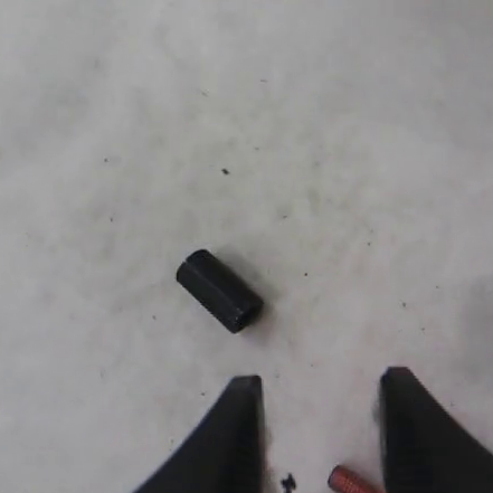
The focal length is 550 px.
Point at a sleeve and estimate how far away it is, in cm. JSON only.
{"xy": [219, 291], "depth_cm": 22.7}
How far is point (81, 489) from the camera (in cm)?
25.9
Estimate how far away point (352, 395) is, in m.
0.221
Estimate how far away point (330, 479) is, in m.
0.214
